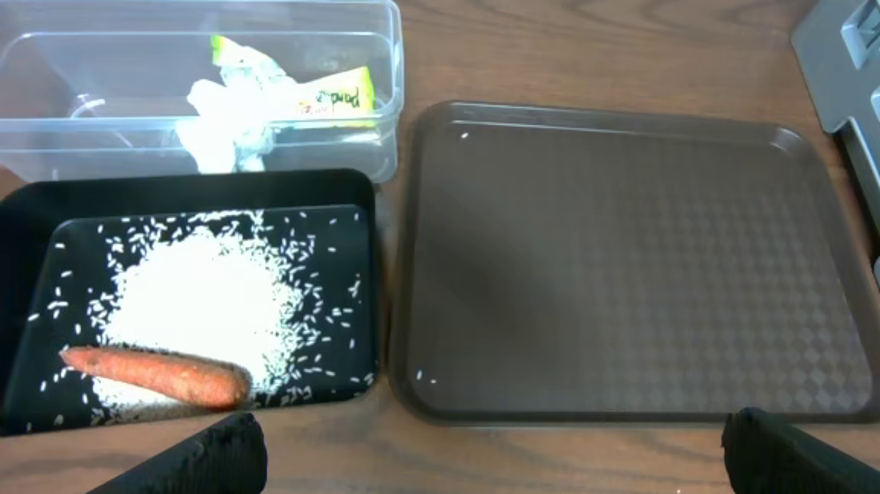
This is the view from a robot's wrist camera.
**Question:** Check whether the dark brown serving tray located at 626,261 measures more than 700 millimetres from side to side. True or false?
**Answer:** False

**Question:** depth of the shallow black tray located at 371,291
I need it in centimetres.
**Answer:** 39.5 centimetres or so.

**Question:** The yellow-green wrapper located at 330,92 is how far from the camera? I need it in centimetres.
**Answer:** 46.0 centimetres.

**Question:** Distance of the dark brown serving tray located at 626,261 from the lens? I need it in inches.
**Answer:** It's 17.0 inches away.

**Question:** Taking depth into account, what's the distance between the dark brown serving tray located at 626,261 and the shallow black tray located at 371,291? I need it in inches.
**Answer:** approx 8.5 inches

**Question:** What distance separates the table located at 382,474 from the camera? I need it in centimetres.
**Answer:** The depth is 34.3 centimetres.

